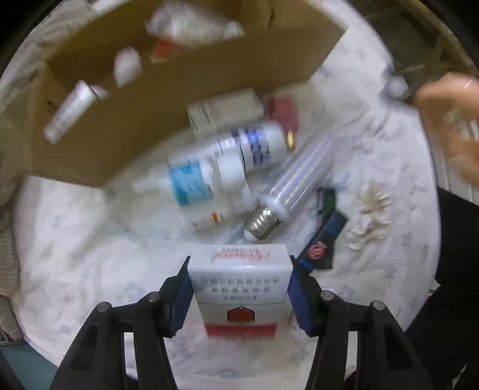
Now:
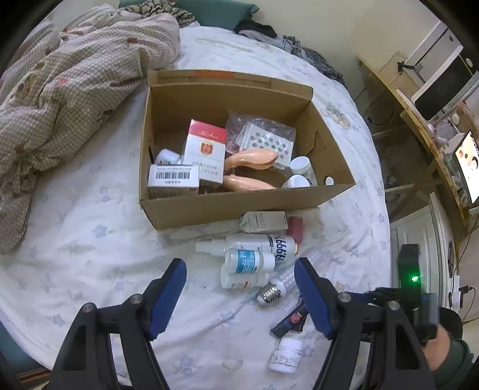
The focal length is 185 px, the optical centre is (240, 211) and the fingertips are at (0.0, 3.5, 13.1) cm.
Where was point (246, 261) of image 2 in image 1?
[187, 181]
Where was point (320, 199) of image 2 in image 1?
[306, 65]
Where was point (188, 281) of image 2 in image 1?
[145, 235]
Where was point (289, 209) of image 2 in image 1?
[263, 88]
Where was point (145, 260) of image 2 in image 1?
[90, 231]
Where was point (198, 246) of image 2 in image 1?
[135, 184]
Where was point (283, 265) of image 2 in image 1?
[276, 170]
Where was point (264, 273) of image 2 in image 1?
[237, 191]
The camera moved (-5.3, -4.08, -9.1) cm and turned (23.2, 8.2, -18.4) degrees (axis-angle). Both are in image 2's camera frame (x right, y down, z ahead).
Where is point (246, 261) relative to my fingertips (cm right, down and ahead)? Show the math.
Match in image 1: (187, 181)
Lens distortion: small
Corrected for the turn = (187, 181) rotated by (-23.2, -8.2, 18.4) degrees = (158, 236)
Parallax in x = 158 - 246 = -88 px
Pixels from centre = 158 - 240 = -82 px
Depth = (focal length × move right - pixels from centre × move ahead) / parallax = (185 × (-5.3) - (-82) × (-9.1)) / (-88) = (-980.5 - 746.2) / (-88) = -1726.7 / (-88) = 19.6 cm
Right of the camera = (x - centre x) × depth / focal length = (246 - 240) × 19.6 / 185 = 0.6 cm
Down from the camera = (y - centre y) × depth / focal length = (261 - 211) × 19.6 / 185 = 5.3 cm
From the fingertips = (right, down, depth) - fingertips = (0.6, 5.3, 19.6) - (0.0, 3.5, 13.1) = (0.6, 1.8, 6.5) cm
Between the fingers? no
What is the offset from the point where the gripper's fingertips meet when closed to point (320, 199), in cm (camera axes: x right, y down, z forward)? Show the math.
Match in image 1: (306, 65)
Lens distortion: too large to triangulate
Depth by eye ≈ 27.1 cm
Right of the camera ≈ 12.6 cm
Down from the camera ≈ -1.8 cm
From the fingertips = (right, down, depth) - fingertips = (12.6, -1.8, 27.1) - (0.0, 3.5, 13.1) = (12.6, -5.3, 14.0) cm
Between the fingers? no
